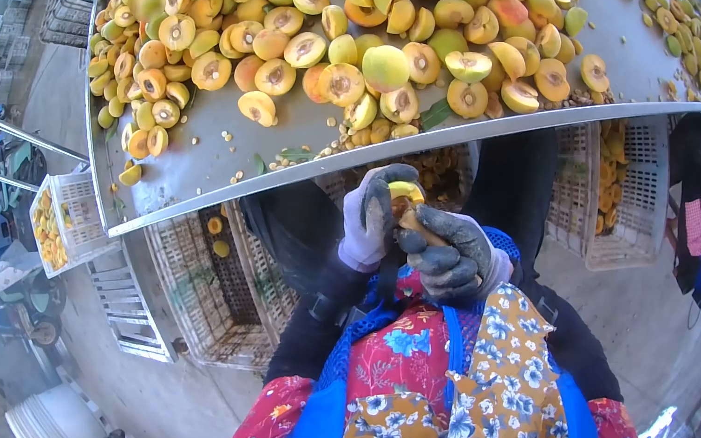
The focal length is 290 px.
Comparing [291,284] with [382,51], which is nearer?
[382,51]

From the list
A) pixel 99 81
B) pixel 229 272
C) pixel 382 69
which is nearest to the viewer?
pixel 382 69

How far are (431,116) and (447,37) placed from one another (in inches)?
5.02

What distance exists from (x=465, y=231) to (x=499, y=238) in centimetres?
15.2

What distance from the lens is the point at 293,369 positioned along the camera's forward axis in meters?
0.329

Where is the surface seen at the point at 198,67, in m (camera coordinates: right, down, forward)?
(-0.256, -0.262, 0.386)

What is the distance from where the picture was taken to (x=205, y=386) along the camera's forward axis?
3.908 ft

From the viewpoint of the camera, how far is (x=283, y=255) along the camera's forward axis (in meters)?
0.504

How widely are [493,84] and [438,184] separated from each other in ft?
1.276

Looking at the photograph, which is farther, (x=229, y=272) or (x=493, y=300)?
(x=229, y=272)

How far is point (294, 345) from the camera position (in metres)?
0.349

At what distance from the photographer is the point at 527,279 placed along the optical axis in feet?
0.942

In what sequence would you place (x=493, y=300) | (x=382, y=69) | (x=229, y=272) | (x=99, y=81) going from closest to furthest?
(x=493, y=300) → (x=382, y=69) → (x=99, y=81) → (x=229, y=272)

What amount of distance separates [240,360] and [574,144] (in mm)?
1132

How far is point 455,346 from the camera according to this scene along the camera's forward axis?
0.216 metres

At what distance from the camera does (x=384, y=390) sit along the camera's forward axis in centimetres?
23.0

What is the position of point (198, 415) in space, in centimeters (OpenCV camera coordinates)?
(-96.2, 130.6, 133.7)

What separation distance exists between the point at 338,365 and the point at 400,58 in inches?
14.01

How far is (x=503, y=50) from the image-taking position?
11.34 inches

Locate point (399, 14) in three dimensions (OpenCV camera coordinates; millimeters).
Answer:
(74, -282, 315)

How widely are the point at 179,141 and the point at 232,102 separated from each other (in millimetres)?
145

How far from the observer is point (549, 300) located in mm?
277
